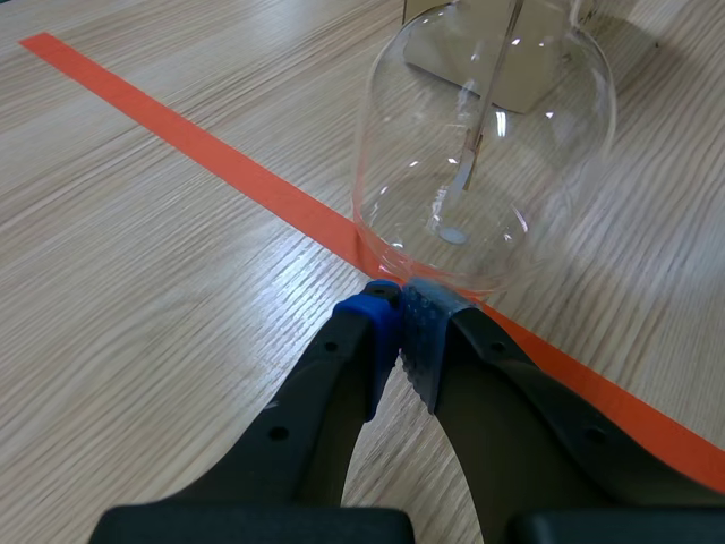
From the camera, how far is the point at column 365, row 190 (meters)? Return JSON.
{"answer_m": 0.224}
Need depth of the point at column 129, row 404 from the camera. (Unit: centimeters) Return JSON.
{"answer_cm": 15.8}
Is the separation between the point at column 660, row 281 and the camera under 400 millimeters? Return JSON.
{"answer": true}
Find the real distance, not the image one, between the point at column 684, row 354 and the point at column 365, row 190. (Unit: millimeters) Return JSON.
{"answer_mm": 157}
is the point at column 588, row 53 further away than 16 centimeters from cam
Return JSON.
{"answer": true}
